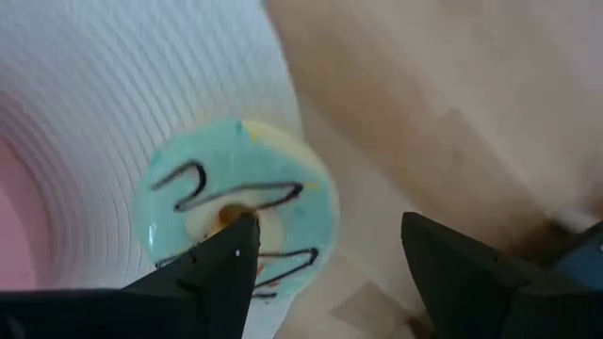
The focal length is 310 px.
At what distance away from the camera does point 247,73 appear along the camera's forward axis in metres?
0.12

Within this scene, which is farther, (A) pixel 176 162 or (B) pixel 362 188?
(B) pixel 362 188

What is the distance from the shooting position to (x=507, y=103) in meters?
0.13

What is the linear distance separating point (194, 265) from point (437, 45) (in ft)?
0.39

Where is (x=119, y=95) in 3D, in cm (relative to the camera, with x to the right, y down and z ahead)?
(-7.5, -3.2, 12.5)

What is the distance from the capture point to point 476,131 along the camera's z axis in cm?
13.4

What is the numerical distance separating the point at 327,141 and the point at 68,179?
0.389ft

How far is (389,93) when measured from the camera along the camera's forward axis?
0.13 metres

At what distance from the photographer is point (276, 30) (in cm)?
11.8

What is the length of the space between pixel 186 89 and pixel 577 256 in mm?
183

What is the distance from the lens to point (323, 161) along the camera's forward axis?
139 millimetres

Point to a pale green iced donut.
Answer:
[240, 212]

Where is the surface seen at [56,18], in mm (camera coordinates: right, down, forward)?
(-93, -58, 115)

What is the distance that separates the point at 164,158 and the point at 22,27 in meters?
0.07

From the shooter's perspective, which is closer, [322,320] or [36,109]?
[36,109]

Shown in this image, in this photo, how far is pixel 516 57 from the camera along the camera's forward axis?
0.12m

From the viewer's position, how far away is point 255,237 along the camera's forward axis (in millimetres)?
98
